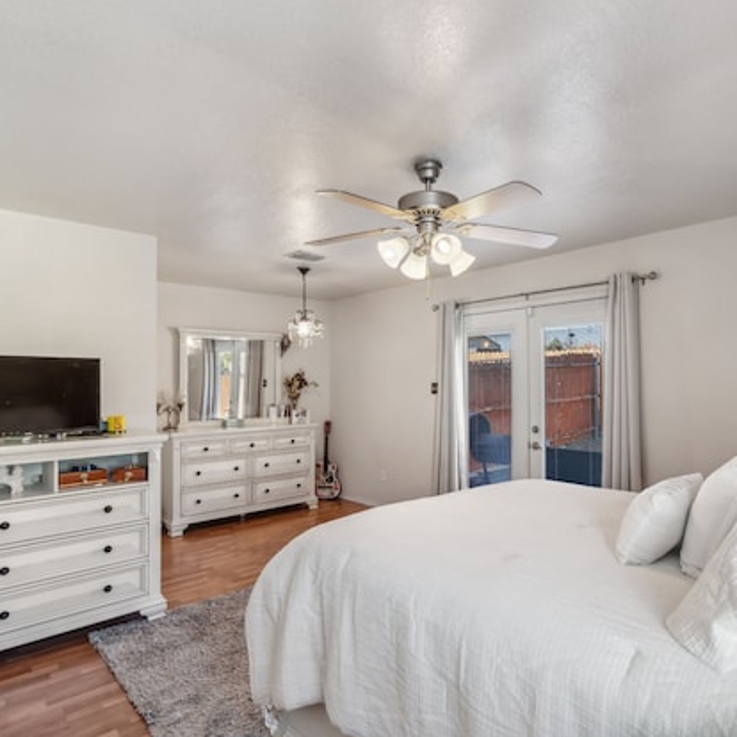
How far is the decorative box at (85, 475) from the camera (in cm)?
305.5
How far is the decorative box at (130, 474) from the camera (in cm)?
318.0
